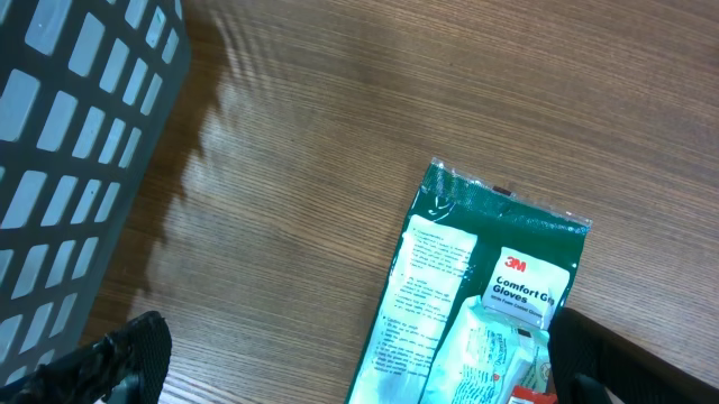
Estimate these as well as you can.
Distance of the point at (540, 334) relative to the glove pack @ (472, 303), in mm? Reply in plain English. Around 52 millimetres, point to point.
Determine the distance from the point at (427, 178) to the point at (461, 269). Answer in mm. Reply in plain English. 73 millimetres or so.
The point at (695, 281) from the point at (471, 165), distance, in mm? Reply in plain English. Roughly 205 millimetres in a straight line.
i need the depth for the glove pack @ (472, 303)
Answer in mm. Reply in plain English. Close to 263 millimetres.
Give an estimate of the distance between the point at (511, 143) and the point at (36, 347). Answer in mm. Reply in plain English. That's roughly 343 millimetres.
If you measured from the camera, would the point at (36, 347) or the point at (471, 165) be closer? Reply in plain English. The point at (36, 347) is in front.
Let me know the depth of the point at (427, 178). Answer in mm. Reply in plain English. I'd say 282 millimetres.
